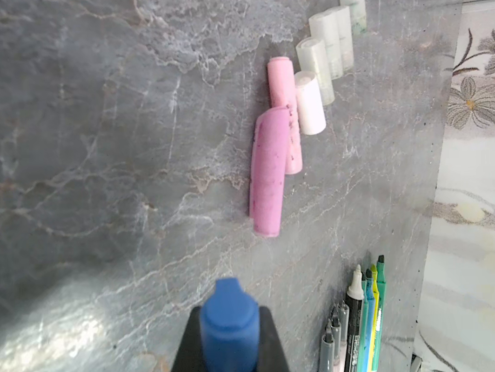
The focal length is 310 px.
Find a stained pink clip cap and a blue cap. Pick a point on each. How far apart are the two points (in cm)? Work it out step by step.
Stained pink clip cap: at (273, 131), depth ~ 14.3 cm
Blue cap: at (230, 312), depth ~ 6.2 cm
Difference in the image plane ~ 4.1 cm
Depth difference = 14.3 - 6.2 = 8.1 cm
Total distance = sqrt(difference in the image plane**2 + depth difference**2) = sqrt(4.1**2 + 8.1**2) = 9.1 cm
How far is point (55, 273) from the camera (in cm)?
9.3
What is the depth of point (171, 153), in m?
0.120
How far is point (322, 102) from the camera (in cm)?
18.2
